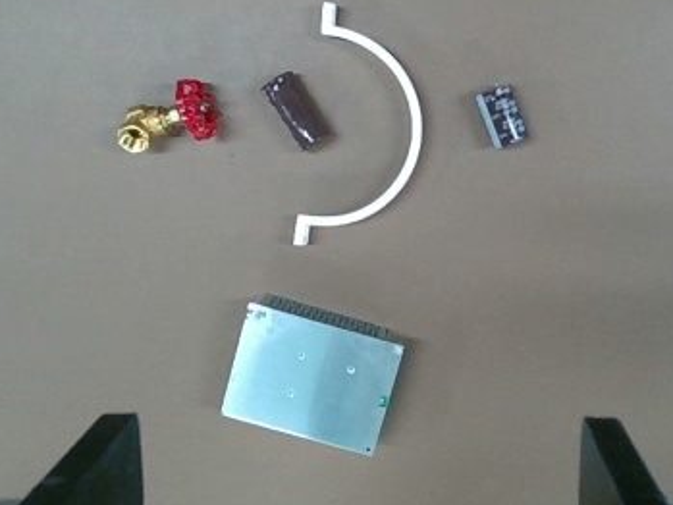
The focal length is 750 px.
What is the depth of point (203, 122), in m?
0.587
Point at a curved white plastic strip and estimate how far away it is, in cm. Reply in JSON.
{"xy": [305, 224], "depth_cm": 60.7}
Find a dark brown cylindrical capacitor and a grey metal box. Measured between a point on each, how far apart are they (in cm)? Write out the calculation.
Dark brown cylindrical capacitor: pixel (288, 95), depth ≈ 59.8 cm
Grey metal box: pixel (313, 374), depth ≈ 60.6 cm
Offset across the image ≈ 22.6 cm
Depth offset = 60.6 − 59.8 = 0.8 cm
Straight-line distance = √(offset across the image² + depth offset²) = √(22.6² + 0.8²) = 22.6 cm
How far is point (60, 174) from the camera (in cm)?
62.9
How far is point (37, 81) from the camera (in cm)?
62.2
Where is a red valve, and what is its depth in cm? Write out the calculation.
Position in the image: (193, 99)
Edge pixels: (190, 79), (204, 139)
Span in the image = √((204 − 190)² + (139 − 79)²) = 62 px
Physical span ≈ 4.9 cm
Depth = focal length × physical span ÷ span in the image = 750 × 4.9 ÷ 62 = 59.3 cm
